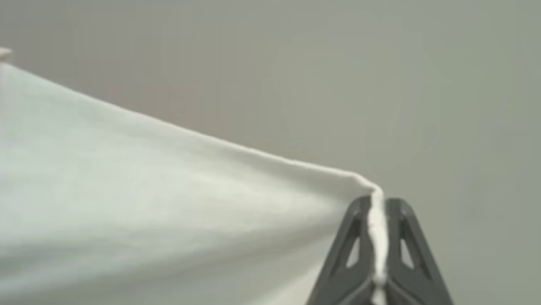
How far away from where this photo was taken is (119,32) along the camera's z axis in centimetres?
27.8

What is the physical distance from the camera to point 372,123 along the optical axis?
228 mm

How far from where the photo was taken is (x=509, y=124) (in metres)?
0.21

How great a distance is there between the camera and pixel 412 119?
0.22 metres

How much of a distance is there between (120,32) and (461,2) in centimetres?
19.1

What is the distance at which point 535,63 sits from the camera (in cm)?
20.1

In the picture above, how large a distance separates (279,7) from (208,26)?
0.141ft

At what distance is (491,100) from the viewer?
211 mm

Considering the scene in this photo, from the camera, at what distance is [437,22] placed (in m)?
0.21

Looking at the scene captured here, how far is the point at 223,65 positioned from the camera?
0.26 meters

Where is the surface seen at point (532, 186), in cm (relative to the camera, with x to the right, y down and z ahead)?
(14.6, 1.9, 22.5)

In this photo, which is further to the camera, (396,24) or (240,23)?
(240,23)

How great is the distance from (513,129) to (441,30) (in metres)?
0.06

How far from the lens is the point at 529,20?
20.1 cm

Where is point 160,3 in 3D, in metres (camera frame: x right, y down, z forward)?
(-0.059, -0.083, 0.266)

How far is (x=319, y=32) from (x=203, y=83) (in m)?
0.07

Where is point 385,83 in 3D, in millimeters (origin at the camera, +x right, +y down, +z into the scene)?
(58, -36, 222)

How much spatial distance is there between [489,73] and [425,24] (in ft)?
0.13

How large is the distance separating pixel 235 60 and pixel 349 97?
0.07m
